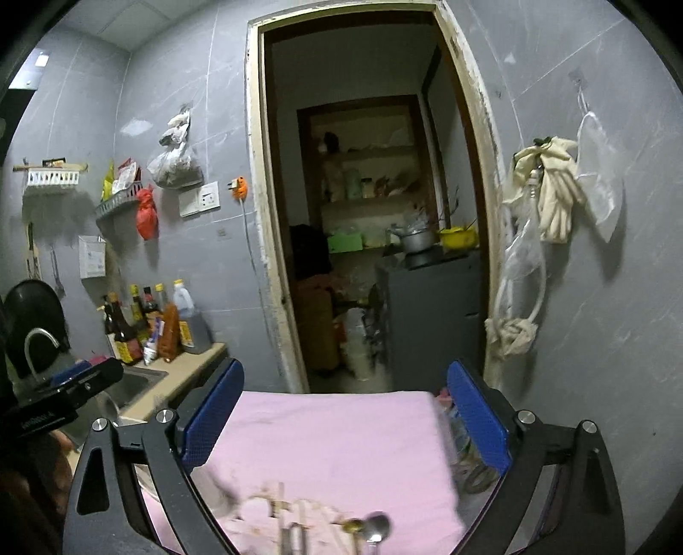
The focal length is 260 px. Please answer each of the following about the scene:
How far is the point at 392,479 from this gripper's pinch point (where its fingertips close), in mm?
302

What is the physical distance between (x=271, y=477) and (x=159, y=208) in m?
0.926

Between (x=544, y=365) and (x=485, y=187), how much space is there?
58.6cm

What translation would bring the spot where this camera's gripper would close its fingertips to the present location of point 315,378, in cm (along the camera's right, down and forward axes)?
(-20.5, 63.2, 174.2)

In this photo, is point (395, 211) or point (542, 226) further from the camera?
point (395, 211)

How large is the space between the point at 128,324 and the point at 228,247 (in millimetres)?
487

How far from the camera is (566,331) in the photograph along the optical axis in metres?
0.509

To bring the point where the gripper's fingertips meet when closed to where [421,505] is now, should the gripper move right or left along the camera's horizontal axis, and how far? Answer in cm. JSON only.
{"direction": "right", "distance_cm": 10.1}

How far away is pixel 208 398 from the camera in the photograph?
7.8 cm

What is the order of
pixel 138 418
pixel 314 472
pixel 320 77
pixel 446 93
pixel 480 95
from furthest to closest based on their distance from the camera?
pixel 320 77 → pixel 446 93 → pixel 480 95 → pixel 138 418 → pixel 314 472

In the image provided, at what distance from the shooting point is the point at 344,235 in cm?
187.3

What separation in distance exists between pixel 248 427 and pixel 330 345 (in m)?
1.330

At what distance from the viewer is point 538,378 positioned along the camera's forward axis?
64.2 cm

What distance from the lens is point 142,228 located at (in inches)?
27.86

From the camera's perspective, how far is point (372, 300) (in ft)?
5.853

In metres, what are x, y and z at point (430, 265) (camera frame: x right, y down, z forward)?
(0.378, -0.099, 1.095)

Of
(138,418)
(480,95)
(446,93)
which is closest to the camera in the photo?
(138,418)

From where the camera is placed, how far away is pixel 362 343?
5.764 ft

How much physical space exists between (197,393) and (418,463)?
371 millimetres

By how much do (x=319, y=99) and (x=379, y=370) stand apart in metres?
2.179

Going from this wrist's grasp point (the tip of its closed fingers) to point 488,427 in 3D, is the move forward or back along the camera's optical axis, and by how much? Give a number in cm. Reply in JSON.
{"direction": "back", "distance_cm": 6.0}

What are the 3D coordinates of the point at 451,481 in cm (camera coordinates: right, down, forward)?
(15.5, 27.6, 27.6)

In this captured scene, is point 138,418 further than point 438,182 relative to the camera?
No

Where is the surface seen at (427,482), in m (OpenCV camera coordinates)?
(0.119, 0.274, 0.282)

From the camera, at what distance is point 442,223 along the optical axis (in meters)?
1.805

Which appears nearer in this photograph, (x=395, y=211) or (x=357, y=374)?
(x=357, y=374)

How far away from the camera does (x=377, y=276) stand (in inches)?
56.66
